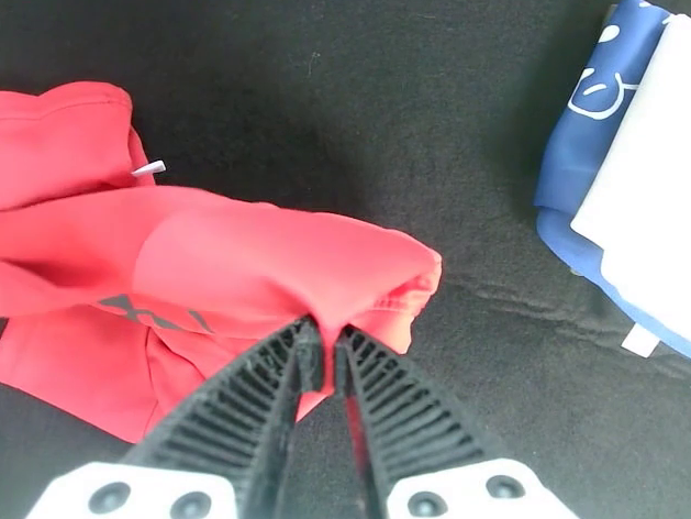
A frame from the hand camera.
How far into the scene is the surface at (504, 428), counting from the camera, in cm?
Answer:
approximately 28.8 cm
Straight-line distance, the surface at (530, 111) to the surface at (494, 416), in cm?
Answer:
approximately 17.5 cm
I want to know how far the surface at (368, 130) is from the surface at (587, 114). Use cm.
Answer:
approximately 11.2 cm
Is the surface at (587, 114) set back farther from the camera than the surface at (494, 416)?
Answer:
no
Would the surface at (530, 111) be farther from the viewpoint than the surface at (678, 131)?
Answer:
yes
